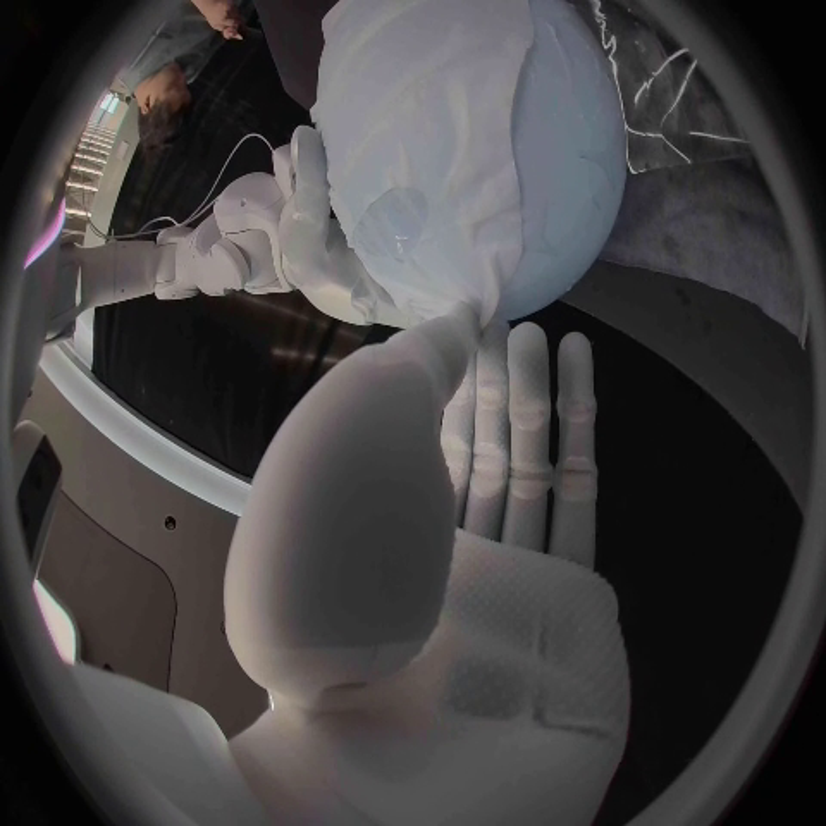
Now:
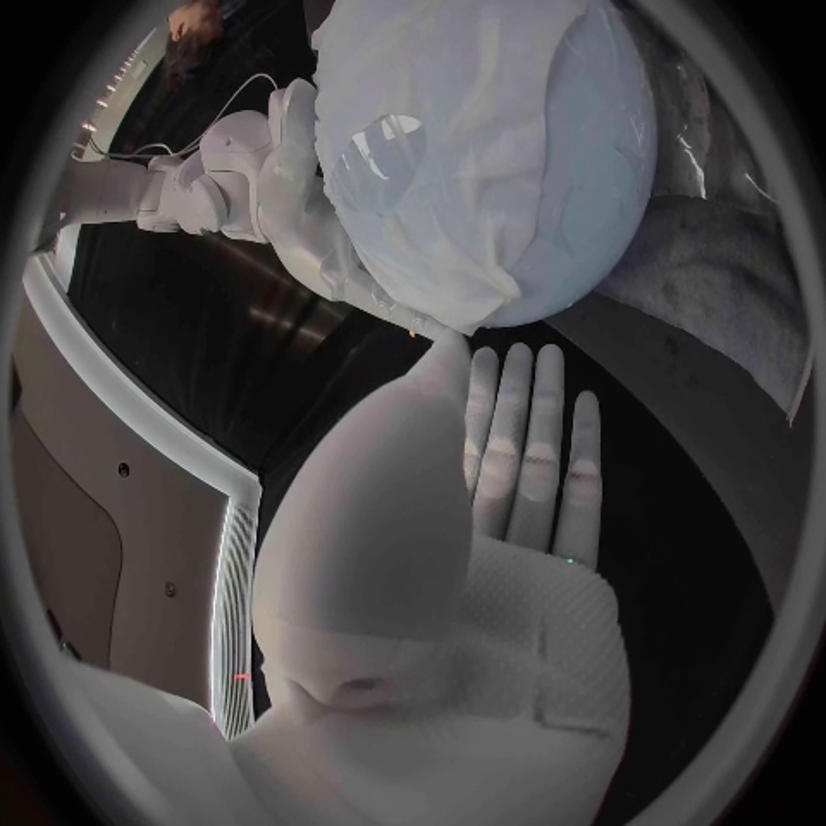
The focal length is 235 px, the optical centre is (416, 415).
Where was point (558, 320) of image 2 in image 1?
[571, 297]
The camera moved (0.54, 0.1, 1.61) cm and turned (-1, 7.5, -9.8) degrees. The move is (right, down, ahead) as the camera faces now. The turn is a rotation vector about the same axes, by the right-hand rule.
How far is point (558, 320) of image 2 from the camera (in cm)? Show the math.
In image 1: (571, 297)
Lens distortion: too large to triangulate
Depth ~ 23.4 cm
